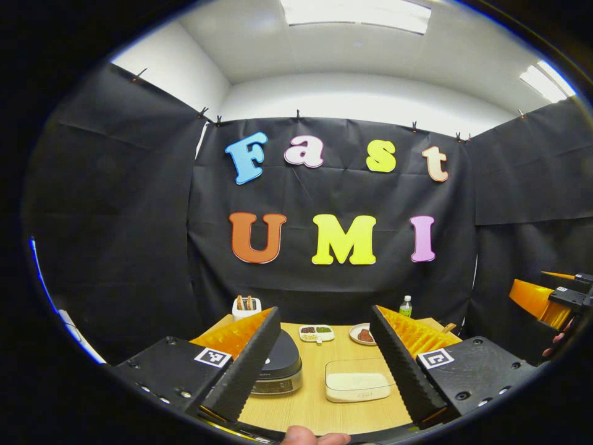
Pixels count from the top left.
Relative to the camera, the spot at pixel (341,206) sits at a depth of 40.7in.
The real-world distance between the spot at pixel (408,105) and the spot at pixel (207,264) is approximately 74.1in.
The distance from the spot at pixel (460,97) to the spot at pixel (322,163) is 64.3in.
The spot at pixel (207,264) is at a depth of 41.2in.
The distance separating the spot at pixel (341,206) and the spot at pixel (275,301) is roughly 27.2in.
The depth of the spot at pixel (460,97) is 38.8in.
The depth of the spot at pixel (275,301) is 39.0in.
